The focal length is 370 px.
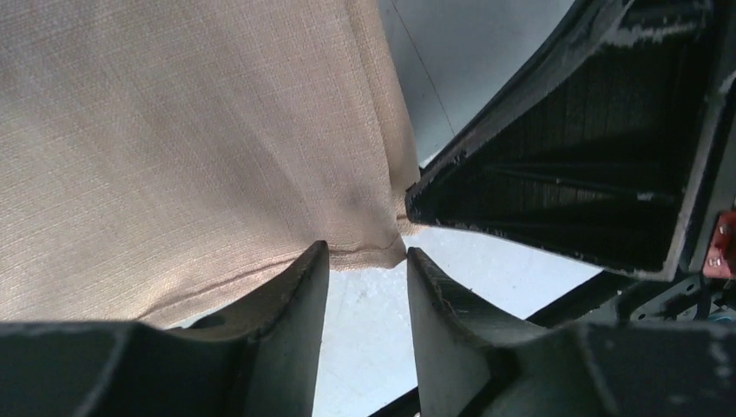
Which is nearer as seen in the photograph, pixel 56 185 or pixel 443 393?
pixel 443 393

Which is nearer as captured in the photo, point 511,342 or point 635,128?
point 511,342

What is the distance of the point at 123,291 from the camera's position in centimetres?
14.8

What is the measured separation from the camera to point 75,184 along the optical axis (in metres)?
0.126

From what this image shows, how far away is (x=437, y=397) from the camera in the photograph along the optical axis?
0.270 feet

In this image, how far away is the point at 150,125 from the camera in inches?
4.88

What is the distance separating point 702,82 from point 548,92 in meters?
0.029

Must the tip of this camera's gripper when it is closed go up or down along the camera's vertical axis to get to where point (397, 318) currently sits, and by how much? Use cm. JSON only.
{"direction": "down", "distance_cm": 4.3}

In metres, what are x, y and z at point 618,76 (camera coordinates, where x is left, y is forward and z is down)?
(-0.057, 0.085, -0.031)

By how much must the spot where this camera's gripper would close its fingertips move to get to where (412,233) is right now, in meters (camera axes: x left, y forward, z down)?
(-0.022, 0.028, -0.007)

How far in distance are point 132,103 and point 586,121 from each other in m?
0.135

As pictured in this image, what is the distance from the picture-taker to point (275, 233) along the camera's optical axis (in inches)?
6.00

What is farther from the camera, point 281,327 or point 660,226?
point 660,226

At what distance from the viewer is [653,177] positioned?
3.60 inches

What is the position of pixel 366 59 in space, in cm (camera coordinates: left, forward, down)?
(0.1, 13.4, -5.4)

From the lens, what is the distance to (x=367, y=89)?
0.137 metres

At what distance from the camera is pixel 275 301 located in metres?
0.088

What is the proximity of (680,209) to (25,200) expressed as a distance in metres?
0.193

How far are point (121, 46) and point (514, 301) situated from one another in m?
0.232

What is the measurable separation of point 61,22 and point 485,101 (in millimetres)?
148

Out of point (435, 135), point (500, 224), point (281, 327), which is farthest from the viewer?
point (435, 135)

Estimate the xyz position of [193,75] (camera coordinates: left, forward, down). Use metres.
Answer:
(0.057, 0.121, -0.044)

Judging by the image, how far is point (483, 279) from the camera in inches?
8.47

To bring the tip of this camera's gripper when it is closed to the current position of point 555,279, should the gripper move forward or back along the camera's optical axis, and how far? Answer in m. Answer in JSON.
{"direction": "forward", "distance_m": 0.085}

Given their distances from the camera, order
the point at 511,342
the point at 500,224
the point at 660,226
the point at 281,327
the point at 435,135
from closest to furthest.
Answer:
1. the point at 511,342
2. the point at 281,327
3. the point at 660,226
4. the point at 500,224
5. the point at 435,135

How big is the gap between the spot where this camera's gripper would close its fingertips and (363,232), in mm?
13

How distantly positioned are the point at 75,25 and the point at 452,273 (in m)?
0.186
